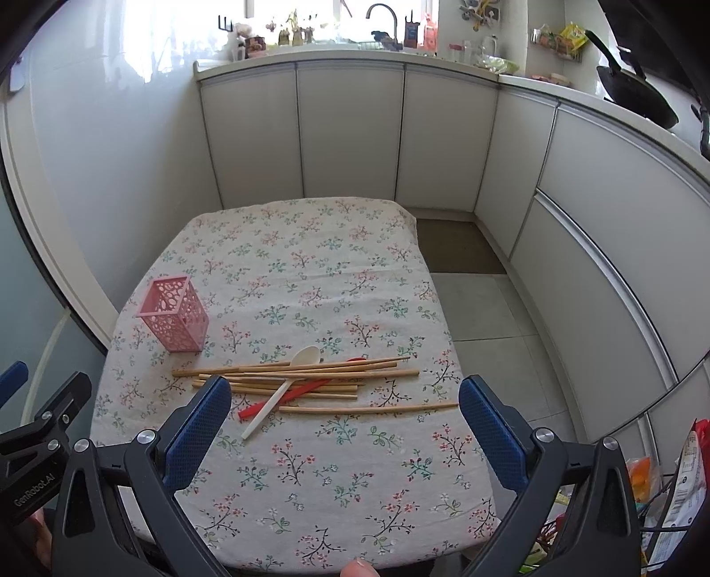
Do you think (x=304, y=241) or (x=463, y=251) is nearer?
(x=304, y=241)

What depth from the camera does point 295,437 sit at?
30.9cm

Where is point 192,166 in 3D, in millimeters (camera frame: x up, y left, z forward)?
(520, 598, 844)

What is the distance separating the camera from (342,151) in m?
0.993

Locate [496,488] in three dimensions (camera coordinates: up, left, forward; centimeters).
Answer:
(-46.7, -37.1, 47.8)

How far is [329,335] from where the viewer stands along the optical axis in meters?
0.418

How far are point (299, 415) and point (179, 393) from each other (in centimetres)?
18.9

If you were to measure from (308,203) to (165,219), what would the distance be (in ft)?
1.638

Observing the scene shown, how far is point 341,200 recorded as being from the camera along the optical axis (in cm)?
69.3

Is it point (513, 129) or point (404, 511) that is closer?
point (404, 511)

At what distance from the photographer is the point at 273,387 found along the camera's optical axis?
35.1 centimetres

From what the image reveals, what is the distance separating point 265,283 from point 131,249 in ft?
1.522

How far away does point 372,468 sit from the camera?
28.3 centimetres

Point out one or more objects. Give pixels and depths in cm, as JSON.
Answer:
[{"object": "red utensil", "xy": [286, 397], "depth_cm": 33.9}]

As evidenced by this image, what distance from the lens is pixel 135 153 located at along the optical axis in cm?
51.0

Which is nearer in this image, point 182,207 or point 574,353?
point 574,353

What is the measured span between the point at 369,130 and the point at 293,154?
32.4 cm

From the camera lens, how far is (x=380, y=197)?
115.3 centimetres
